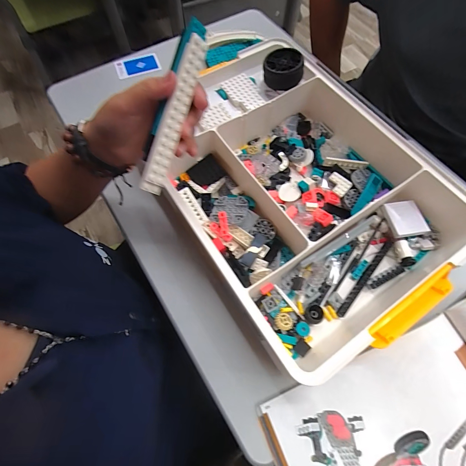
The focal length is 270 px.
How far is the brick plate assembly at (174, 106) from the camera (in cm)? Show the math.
Endpoints: (201, 23), (147, 192)
Real size ≈ 14.9 cm
Size in the image = √((201 − 147)² + (192 − 23)²) = 177 px
Depth = focal length × real size ÷ size in the image = 270 × 14.9 ÷ 177 = 22.7 cm
